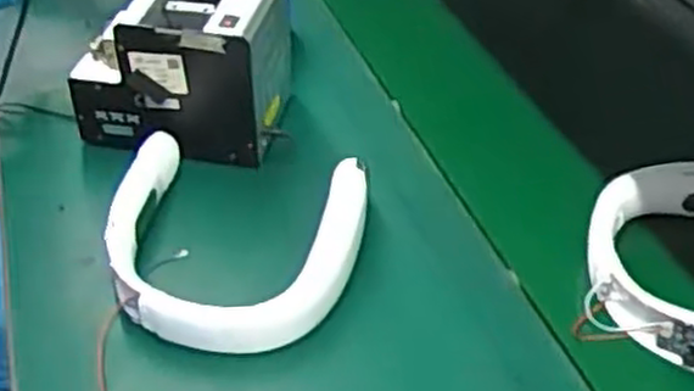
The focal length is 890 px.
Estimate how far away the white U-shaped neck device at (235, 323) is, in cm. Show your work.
Edges: (103, 236), (364, 236)
Real span ~ 21.0 cm
Span in the image = 364 - 103 = 261 px
Depth = focal length * real span / span in the image = 890 * 21.0 / 261 = 71.6 cm
